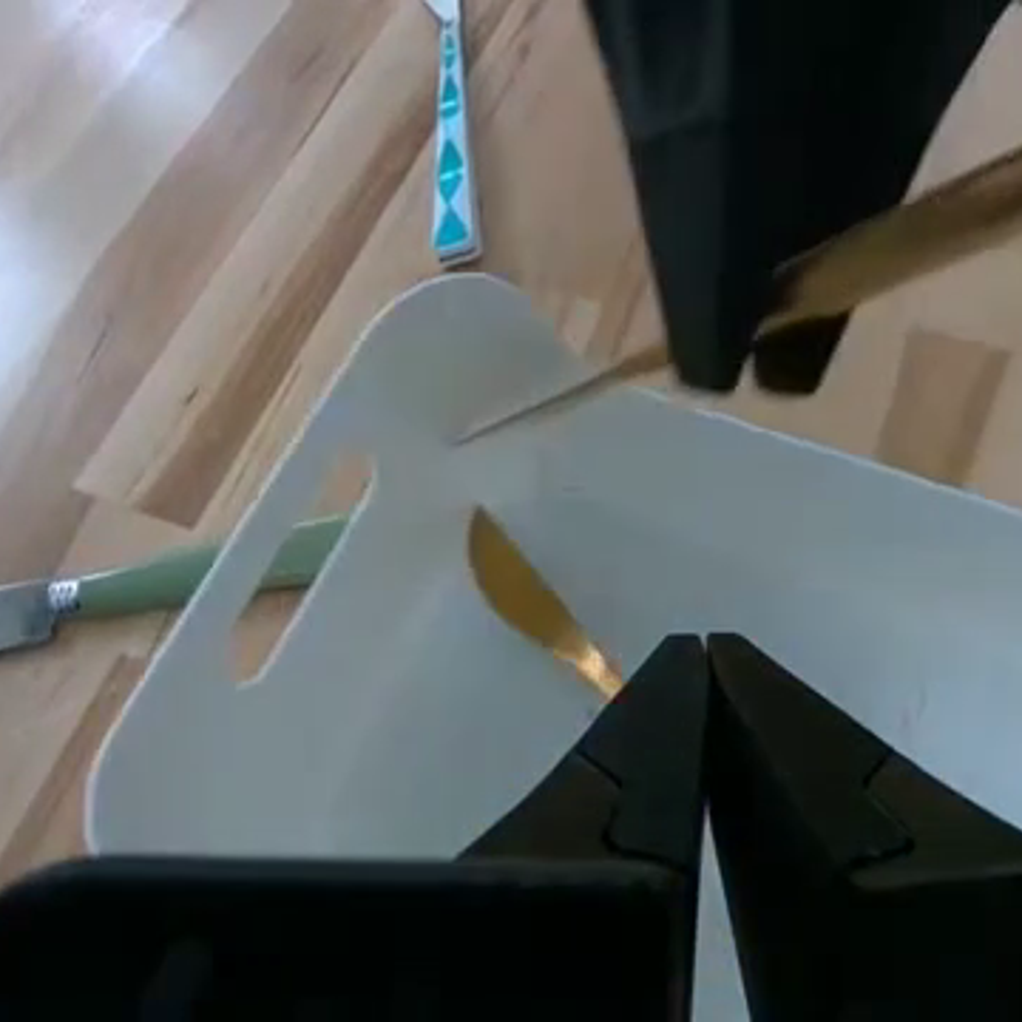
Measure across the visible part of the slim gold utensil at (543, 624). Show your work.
Real span ≈ 5.6 cm
Endpoints: (468, 533), (596, 689)
Span in the image = √((596 - 468)² + (689 - 533)²) = 202 px
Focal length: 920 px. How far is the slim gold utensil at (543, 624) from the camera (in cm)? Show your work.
Depth = focal length × real span / span in the image = 920 × 5.6 / 202 = 25.5 cm
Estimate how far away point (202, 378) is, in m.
0.291
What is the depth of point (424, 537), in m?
0.246
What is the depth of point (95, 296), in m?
0.308
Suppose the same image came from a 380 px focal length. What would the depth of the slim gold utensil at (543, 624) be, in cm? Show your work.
Depth = focal length × real span / span in the image = 380 × 5.6 / 202 = 10.5 cm
